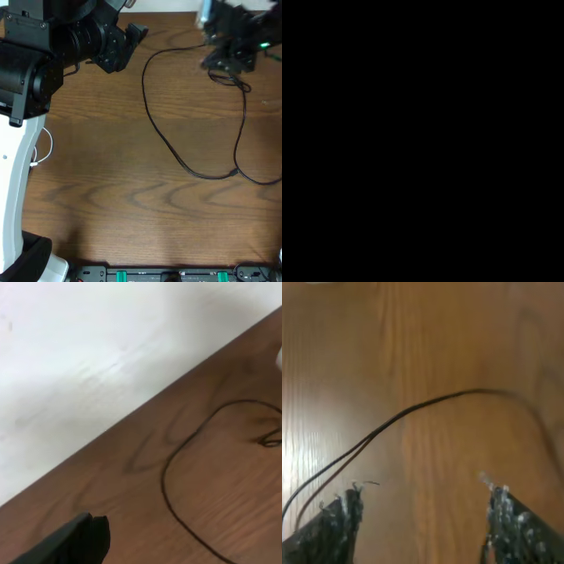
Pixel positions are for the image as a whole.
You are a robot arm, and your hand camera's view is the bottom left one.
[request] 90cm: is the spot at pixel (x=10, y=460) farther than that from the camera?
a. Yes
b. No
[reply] b
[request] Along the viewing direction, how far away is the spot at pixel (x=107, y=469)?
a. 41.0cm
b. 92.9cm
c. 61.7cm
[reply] c
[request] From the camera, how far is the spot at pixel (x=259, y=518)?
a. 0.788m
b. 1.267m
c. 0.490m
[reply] c
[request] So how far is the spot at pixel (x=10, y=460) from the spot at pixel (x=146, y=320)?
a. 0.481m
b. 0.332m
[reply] b
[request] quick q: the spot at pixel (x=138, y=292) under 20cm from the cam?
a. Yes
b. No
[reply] b
